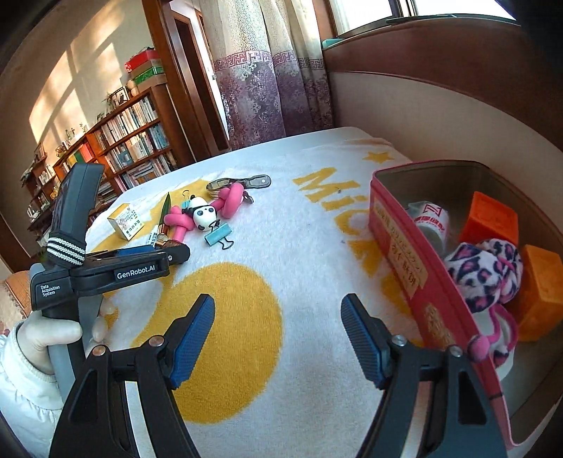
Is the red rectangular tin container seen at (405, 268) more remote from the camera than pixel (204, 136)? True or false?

False.

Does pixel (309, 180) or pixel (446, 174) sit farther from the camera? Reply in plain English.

Pixel (309, 180), by depth.

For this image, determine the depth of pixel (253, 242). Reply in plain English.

23.7 cm.

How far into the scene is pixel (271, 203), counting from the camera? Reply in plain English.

It's 28.8 cm away.

